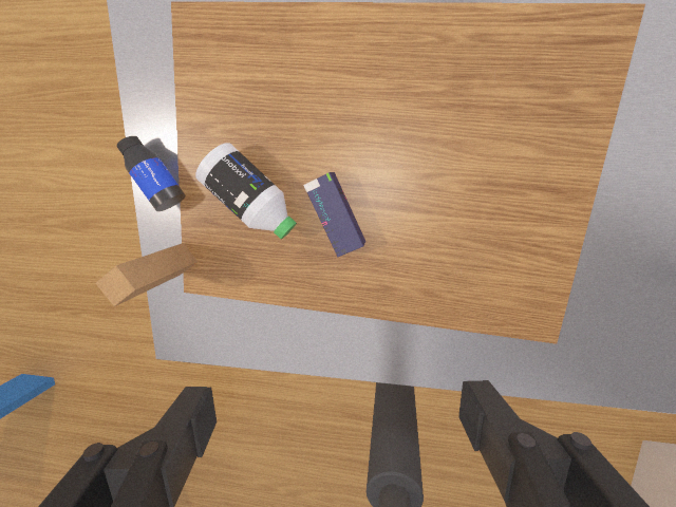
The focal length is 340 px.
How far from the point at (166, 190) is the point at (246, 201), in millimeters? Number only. 128
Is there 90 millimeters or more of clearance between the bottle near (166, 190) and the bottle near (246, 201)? No.
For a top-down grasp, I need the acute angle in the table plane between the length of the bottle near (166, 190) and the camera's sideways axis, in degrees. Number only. 56
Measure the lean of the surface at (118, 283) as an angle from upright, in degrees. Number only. 90
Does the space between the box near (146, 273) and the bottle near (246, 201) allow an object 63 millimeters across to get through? Yes.
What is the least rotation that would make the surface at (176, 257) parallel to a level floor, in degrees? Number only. 90
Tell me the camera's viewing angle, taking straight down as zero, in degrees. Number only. 17
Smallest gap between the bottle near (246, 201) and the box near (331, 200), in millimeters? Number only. 31
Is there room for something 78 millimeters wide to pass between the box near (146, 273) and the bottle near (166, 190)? No.
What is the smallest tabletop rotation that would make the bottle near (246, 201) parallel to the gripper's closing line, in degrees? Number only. 43
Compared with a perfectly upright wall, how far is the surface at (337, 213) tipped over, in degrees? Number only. 90
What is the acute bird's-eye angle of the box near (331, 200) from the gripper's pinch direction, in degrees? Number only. 66
